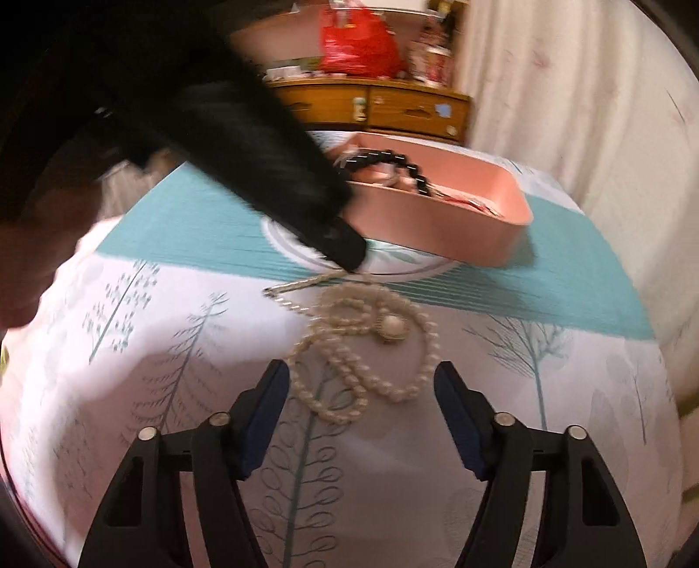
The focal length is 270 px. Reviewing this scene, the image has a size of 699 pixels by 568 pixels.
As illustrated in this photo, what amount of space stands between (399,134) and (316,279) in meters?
0.890

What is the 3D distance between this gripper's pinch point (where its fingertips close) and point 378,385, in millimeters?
12

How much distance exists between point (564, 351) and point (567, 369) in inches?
0.57

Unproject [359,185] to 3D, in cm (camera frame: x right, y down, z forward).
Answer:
(0.0, -8.0, 17.7)

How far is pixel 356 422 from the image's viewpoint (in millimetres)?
120

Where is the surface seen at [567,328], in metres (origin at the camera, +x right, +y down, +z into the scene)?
(0.156, 0.022, 0.158)

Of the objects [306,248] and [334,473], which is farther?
[306,248]

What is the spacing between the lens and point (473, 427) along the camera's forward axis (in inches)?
2.72

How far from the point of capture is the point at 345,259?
11.8 cm

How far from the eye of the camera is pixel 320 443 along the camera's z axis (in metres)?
0.113

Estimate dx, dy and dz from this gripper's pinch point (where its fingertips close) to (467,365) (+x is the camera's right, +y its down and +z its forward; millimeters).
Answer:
(60, 1, 12)

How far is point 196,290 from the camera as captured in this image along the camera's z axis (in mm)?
169

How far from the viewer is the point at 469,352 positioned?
5.74 inches

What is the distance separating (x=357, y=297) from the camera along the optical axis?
0.167 meters

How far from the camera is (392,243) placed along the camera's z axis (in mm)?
207

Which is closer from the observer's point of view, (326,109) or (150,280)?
(150,280)

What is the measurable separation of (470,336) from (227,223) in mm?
221

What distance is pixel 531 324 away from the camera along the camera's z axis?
0.159 m

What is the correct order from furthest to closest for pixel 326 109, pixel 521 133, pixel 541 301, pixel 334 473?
1. pixel 326 109
2. pixel 521 133
3. pixel 541 301
4. pixel 334 473

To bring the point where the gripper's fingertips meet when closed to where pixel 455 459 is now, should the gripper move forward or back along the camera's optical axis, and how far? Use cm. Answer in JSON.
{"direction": "back", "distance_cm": 2.2}

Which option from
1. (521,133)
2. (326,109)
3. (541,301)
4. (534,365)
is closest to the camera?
(534,365)

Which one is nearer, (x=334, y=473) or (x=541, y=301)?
(x=334, y=473)

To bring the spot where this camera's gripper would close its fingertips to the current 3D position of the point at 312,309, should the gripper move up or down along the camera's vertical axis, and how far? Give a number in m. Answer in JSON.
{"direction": "up", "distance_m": 0.030}

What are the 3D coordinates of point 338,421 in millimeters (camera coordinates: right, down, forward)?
(-10, 59, 120)

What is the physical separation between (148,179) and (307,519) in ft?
4.783

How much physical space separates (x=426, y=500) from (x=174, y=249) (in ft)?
0.859

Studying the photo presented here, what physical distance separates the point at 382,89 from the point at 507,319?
3.014ft
